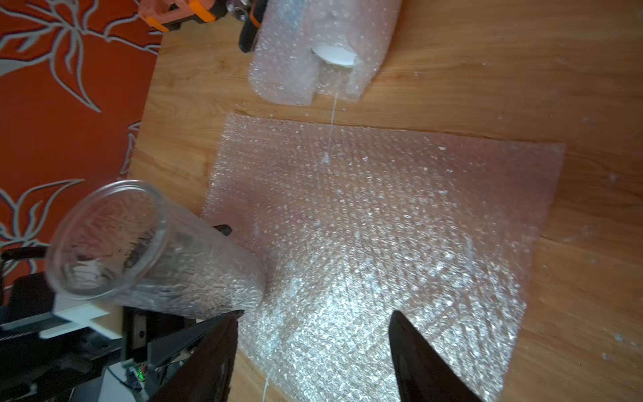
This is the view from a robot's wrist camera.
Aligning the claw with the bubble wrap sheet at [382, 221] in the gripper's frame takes 2.8 in right and 1.6 in down.
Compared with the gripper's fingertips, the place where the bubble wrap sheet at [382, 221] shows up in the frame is higher.
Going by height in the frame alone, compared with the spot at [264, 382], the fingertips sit higher.
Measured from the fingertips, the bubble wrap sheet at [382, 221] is 6.3 in away.
